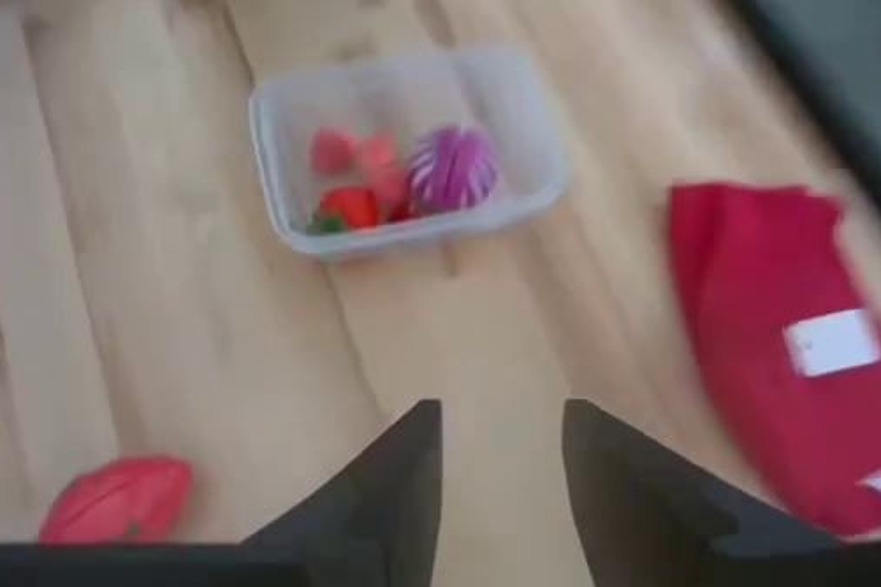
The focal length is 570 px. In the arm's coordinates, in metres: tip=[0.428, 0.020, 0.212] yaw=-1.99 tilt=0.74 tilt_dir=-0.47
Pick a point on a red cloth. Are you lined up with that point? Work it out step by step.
Red cloth: at (834, 427)
Where the gripper would land if it went straight down: (453, 501)
Error right in the image ≈ 0.229 m
Error up in the image ≈ 0.042 m
Image right, in the arm's axes = (cos(yaw), sin(yaw)) = (cos(-1.99), sin(-1.99)) = (-0.407, -0.913)
Image up, in the arm's axes = (-sin(yaw), cos(yaw)) = (0.913, -0.407)
Move = error right × image right + error up × image up = 0.229 × (-0.407, -0.913) + 0.042 × (0.913, -0.407) = (-0.055, -0.226) m
New position = tip + move = (0.428, 0.020) + (-0.055, -0.226) = (0.373, -0.206) m
Distance to move = √((-0.055)² + (-0.226)²) = 0.233 m
Lined up (within 0.02 m)? 0.233 ≥ 0.02, so no
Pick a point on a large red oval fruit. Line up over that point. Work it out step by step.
Large red oval fruit: at (118, 507)
Where the gripper would land if it went straight down: (453, 501)
Error right in the image ≈ -0.156 m
Error up in the image ≈ -0.008 m
Image right, in the arm's axes = (cos(yaw), sin(yaw)) = (cos(-1.99), sin(-1.99)) = (-0.407, -0.913)
Image up, in the arm's axes = (-sin(yaw), cos(yaw)) = (0.913, -0.407)
Move = error right × image right + error up × image up = -0.156 × (-0.407, -0.913) + (-0.008) × (0.913, -0.407) = (0.056, 0.146) m
New position = tip + move = (0.428, 0.020) + (0.056, 0.146) = (0.484, 0.166) m
Distance to move = √(0.056² + 0.146²) = 0.156 m
Lined up before the move (within 0.02 m)? 0.156 ≥ 0.02, so no
